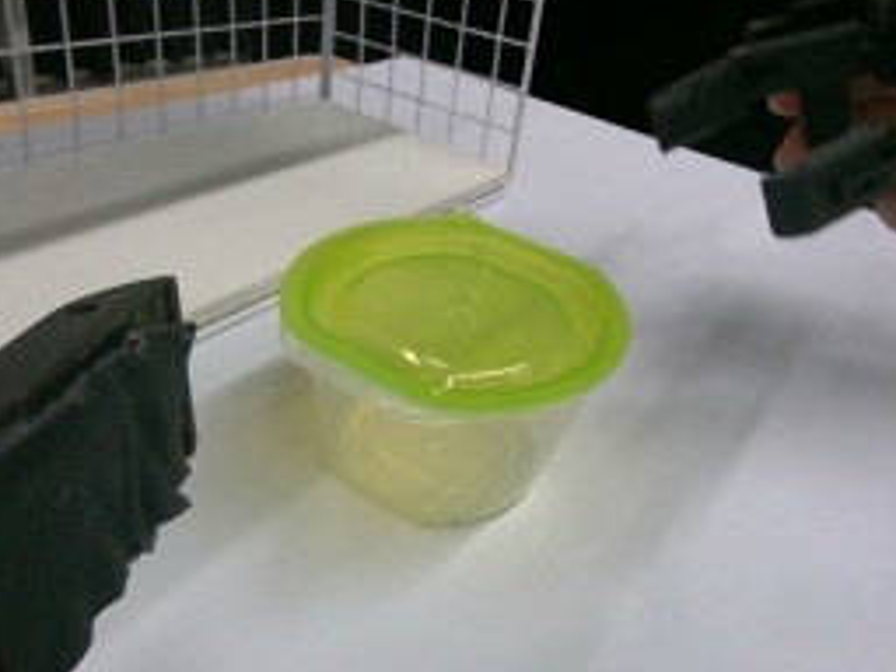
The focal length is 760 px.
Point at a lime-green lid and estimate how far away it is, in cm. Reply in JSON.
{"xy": [477, 323], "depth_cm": 25.6}
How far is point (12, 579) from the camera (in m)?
0.061
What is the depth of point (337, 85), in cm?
59.8
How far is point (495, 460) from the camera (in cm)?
21.5
